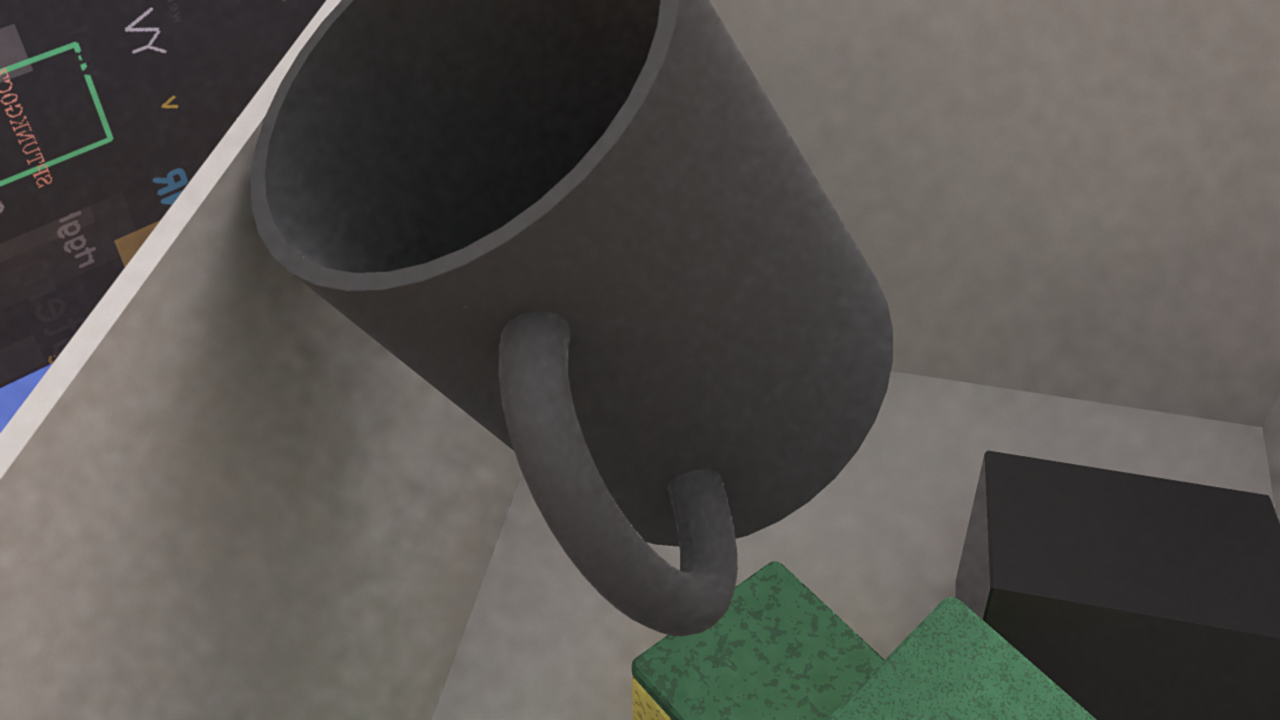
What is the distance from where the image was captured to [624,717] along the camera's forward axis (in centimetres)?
37.6

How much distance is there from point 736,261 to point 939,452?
10.48 inches

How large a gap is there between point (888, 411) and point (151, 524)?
0.308 m

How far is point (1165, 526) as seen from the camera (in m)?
0.354

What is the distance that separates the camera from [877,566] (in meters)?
0.413

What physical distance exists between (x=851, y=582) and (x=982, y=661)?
12.0 cm

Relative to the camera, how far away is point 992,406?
461mm

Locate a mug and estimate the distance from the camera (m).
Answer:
[609, 269], 0.184 m

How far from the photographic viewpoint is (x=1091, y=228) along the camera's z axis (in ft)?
1.342

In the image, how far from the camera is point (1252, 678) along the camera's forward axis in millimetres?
323

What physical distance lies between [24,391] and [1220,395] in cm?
43.3

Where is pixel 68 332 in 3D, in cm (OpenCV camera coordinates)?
(-27.5, -1.3, 61.3)

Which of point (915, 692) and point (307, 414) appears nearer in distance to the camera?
point (307, 414)

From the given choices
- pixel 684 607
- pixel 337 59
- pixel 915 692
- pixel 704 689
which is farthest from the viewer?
pixel 704 689

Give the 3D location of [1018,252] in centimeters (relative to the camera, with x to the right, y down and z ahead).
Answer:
(12.5, -3.6, 42.2)

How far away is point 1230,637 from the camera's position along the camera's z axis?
1.045 ft

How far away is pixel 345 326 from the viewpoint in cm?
26.5

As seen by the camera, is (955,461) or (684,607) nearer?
(684,607)
